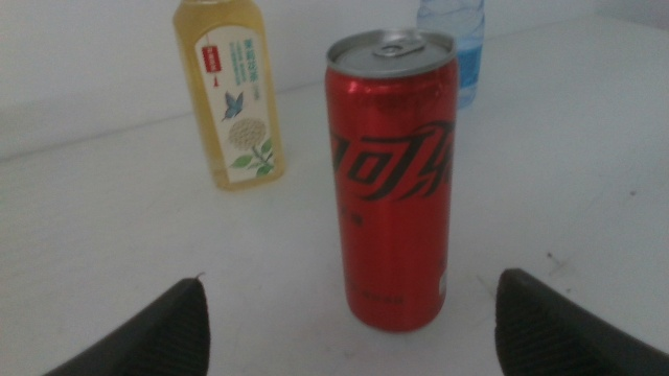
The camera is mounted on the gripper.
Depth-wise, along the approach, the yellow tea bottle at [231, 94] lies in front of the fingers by 24 cm.
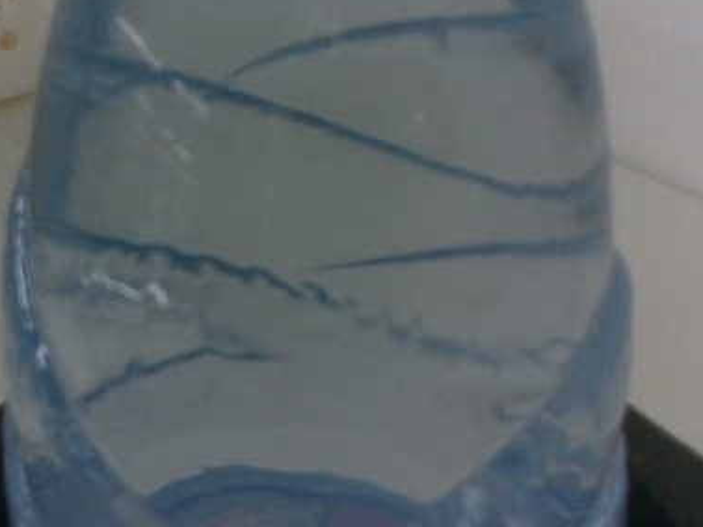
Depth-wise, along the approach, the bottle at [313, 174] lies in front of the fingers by 19 cm.
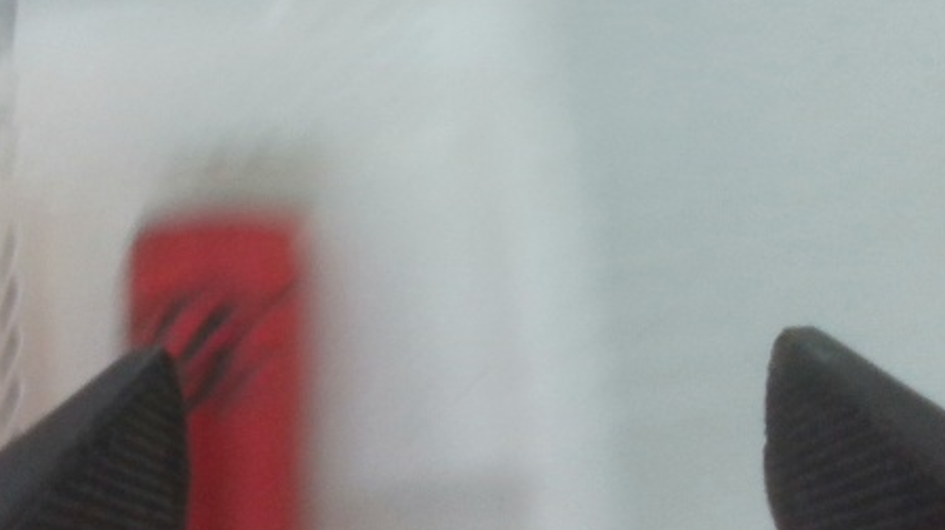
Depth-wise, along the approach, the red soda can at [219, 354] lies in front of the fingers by 14 cm.
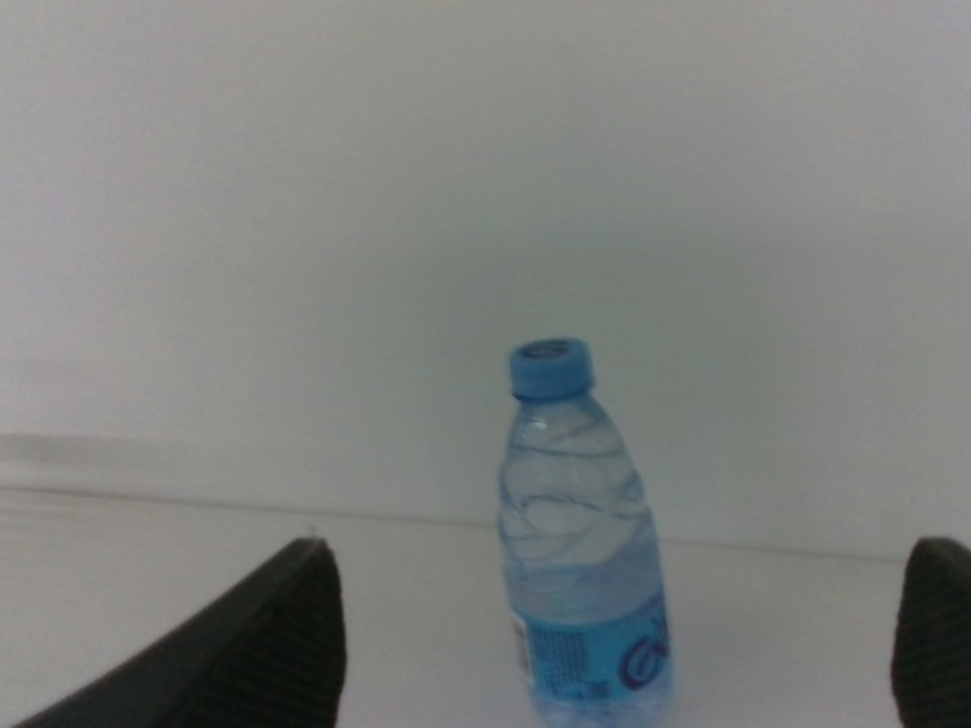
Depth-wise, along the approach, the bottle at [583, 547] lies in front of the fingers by 21 cm.
